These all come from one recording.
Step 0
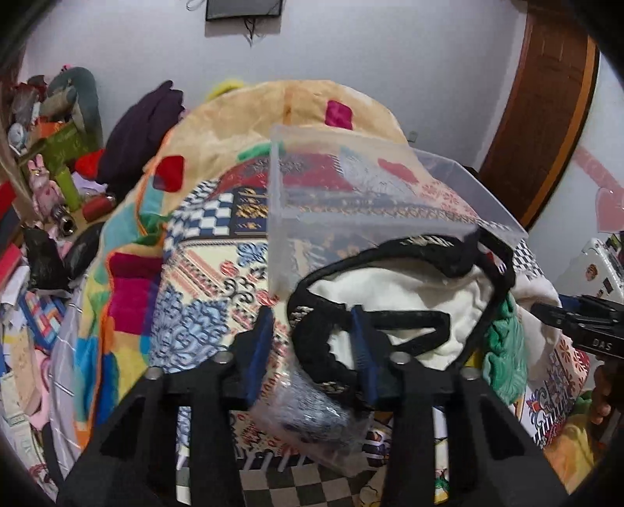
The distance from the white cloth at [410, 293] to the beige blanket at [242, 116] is 60.2 centimetres.
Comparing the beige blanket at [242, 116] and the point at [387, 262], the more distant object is the beige blanket at [242, 116].
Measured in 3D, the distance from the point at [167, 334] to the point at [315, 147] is 23.3 centimetres.
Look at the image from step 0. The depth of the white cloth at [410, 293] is 13.0 centimetres.
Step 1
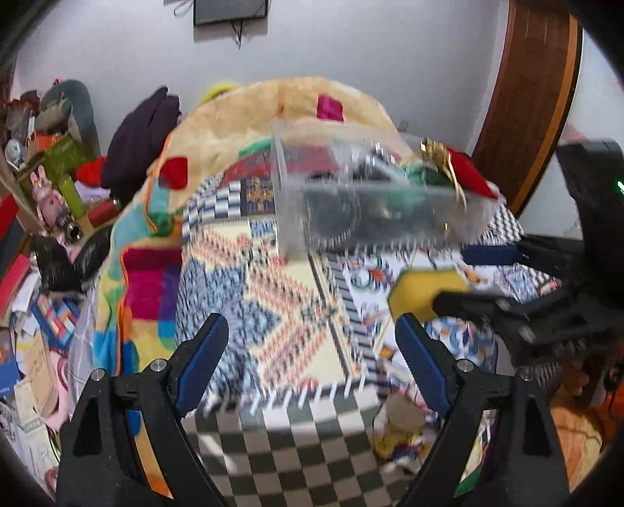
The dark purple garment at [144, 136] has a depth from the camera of 51.3 centimetres.
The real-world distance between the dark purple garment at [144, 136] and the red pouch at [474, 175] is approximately 77.4 centimetres.
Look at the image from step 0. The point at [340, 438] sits 9.7 centimetres from the camera.
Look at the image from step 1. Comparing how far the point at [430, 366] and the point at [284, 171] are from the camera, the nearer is the point at [430, 366].
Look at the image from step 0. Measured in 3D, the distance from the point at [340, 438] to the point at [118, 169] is 75.5 centimetres.
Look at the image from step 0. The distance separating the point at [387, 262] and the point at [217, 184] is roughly 33.6 centimetres.
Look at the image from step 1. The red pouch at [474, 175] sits 20.2 centimetres from the camera.
